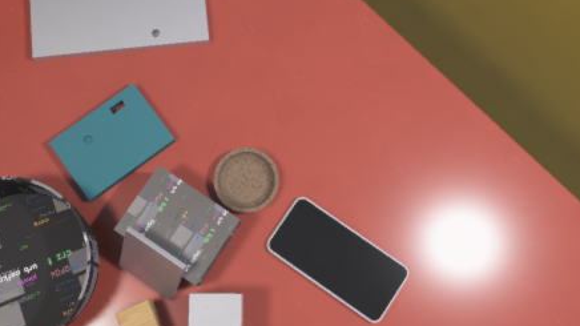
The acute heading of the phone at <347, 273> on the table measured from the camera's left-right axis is 34°.
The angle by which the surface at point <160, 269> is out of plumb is 25°.
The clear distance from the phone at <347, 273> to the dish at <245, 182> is 21mm.
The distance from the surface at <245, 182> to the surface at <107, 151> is 152mm.
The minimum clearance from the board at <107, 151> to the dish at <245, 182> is 54mm.
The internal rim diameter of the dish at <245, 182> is 61mm.
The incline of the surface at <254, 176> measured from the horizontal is 0°.
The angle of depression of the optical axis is 80°.
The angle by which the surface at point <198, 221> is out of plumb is 90°.
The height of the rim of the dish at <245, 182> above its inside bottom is 13mm.
